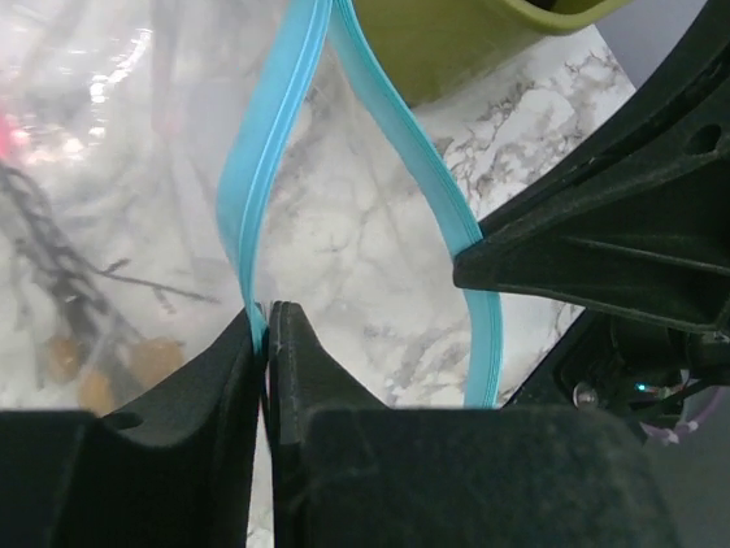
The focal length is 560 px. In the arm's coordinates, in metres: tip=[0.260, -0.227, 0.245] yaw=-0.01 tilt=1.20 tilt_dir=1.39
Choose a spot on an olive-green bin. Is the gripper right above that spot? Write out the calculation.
Olive-green bin: pixel (446, 21)
Going straight down, the gripper lands at: (131, 369)
Error right in the picture ≈ 0.166 m
Error up in the picture ≈ 0.221 m
Picture right, in the arm's axes = (cos(yaw), sin(yaw)) = (cos(-0.01), sin(-0.01)) = (1.000, -0.010)
Picture up, in the arm's axes = (-sin(yaw), cos(yaw)) = (0.010, 1.000)
Move = error right × picture right + error up × picture up = 0.166 × (1.000, -0.010) + 0.221 × (0.010, 1.000) = (0.168, 0.219) m
Target = tip + move = (0.260, -0.227) + (0.168, 0.219) = (0.428, -0.008) m
Length of the move = √(0.168² + 0.219²) = 0.276 m
Lined up (within 0.02 m)? 0.276 ≥ 0.02, so no
